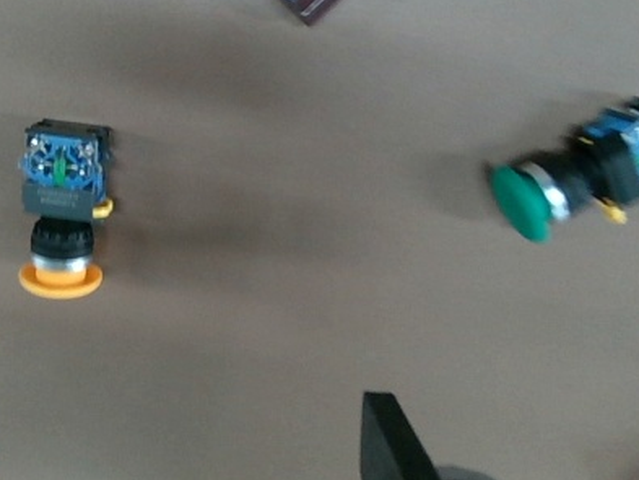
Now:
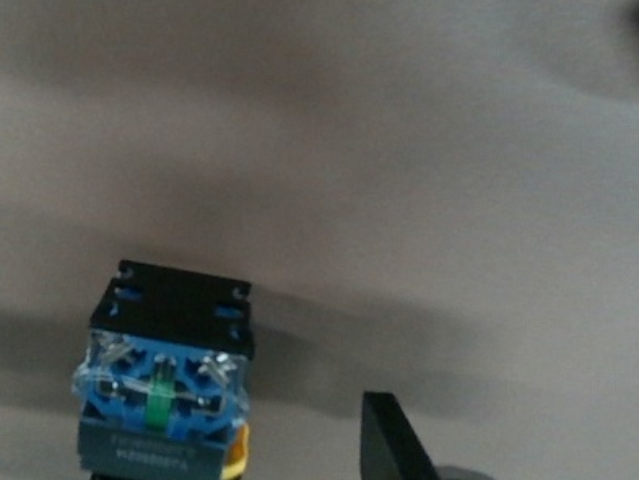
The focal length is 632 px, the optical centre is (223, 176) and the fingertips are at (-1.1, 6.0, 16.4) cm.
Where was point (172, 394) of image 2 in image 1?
[65, 166]
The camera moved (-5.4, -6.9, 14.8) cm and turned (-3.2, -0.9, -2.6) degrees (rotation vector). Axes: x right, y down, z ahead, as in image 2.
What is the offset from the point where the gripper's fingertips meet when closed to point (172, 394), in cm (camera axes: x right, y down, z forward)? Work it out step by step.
Same point in image 1: (65, 166)
Lens distortion: small
Without the rotation = (65, 166) rotated by (3.2, 0.9, 2.6) degrees = (77, 124)
Disparity in y = 124 - 394 = -270 px
Pixels from centre = 124 - 176 = -52 px
Depth = (focal length * move down - pixels from centre * move ahead) / disparity = (632 * (-6.9) - (-52) * 14.8) / (-270) = (-4360.8 - (-769.6)) / (-270) = -3591.2 / (-270) = 13.3 cm
Right of the camera = (x - centre x) * depth / focal length = (172 - 223) * 13.3 / 632 = -1.1 cm
Down from the camera = (y - centre y) * depth / focal length = (394 - 176) * 13.3 / 632 = 4.6 cm
Offset = (right, down, depth) - fingertips = (-1.1, 4.6, 13.3) - (-1.1, 6.0, 16.4) = (0.0, -1.4, -3.1) cm
Is that point where the fingertips would close? maybe
